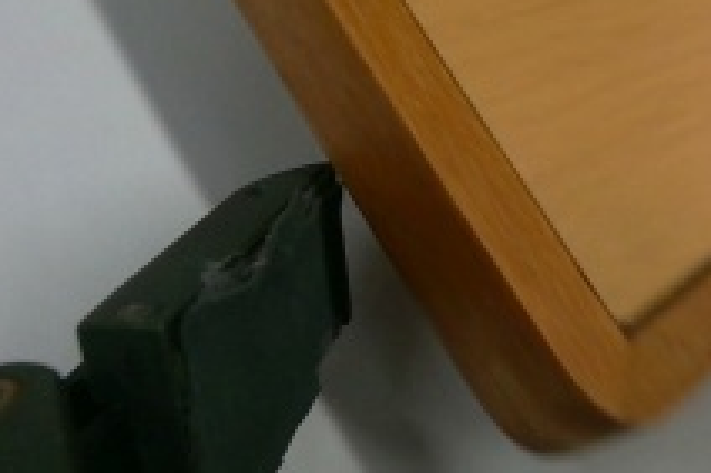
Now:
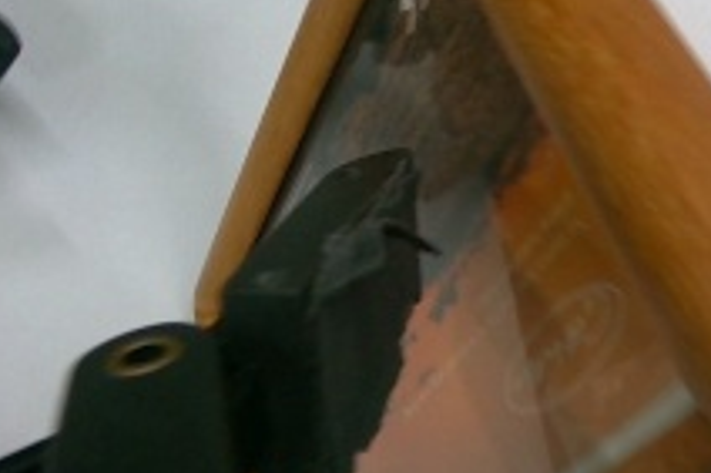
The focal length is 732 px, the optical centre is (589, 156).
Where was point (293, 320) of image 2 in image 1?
on the gripper
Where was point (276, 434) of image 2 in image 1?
on the gripper
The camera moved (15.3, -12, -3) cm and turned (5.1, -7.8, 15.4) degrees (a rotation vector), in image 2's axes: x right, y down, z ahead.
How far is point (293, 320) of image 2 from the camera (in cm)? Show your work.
Match in image 1: it moves with the camera, so can't triangulate
Estimated depth ≈ 6.6 cm
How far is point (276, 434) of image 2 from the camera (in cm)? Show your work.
Match in image 1: it moves with the camera, so can't triangulate
Estimated depth ≈ 6.8 cm
